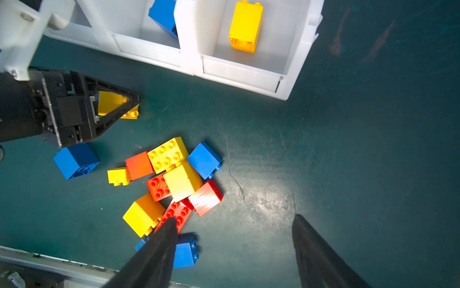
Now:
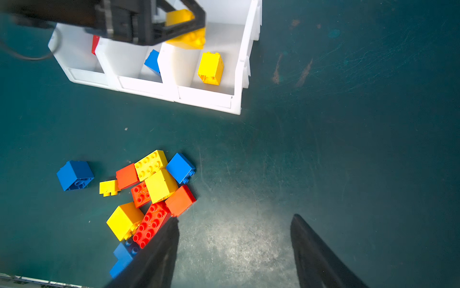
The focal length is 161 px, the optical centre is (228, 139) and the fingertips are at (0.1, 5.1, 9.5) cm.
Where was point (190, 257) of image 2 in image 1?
[218, 251]
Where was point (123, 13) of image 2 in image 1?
out of view
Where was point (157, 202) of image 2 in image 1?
[180, 200]
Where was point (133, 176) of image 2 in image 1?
[147, 166]
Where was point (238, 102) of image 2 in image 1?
[290, 86]
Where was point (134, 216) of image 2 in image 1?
[153, 211]
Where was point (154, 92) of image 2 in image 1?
[167, 60]
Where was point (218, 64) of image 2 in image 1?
[259, 22]
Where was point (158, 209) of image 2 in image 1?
[180, 206]
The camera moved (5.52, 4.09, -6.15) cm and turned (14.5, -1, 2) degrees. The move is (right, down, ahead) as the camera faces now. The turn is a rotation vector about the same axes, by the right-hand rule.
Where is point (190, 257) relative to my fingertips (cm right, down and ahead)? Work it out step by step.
Same point in image 1: (218, 251)
Lens distortion: small
Corrected for the turn = (218, 251) rotated by (-14.5, 1, -2) degrees = (224, 327)
Shift in y = 327 - 257 = 70 px
Pixels from centre = 327 - 139 = 188 px
Depth = (focal length × move down - pixels from centre × move ahead) / shift = (161 × 4.09 - 188 × (-6.15)) / 70 = (658.49 - (-1156.2)) / 70 = 1814.69 / 70 = 25.9 cm
Right of the camera ≈ -6.2 cm
Down from the camera ≈ 17.6 cm
From the fingertips = (right, down, depth) - fingertips = (-6.2, 17.6, 25.9) - (0.1, 5.1, 9.5) = (-6.3, 12.5, 16.4) cm
Is that point where the fingertips would close? no
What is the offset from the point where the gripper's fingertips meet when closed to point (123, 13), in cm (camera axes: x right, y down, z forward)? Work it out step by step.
Same point in image 1: out of view, so can't triangulate
Depth by eye ≈ 13.4 cm
Right of the camera ≈ -8.8 cm
Down from the camera ≈ -9.8 cm
From the fingertips = (right, down, depth) - fingertips = (-8.8, -9.8, 13.4) - (0.1, 5.1, 9.5) = (-8.9, -14.9, 3.9) cm
Is that point where the fingertips would close? no
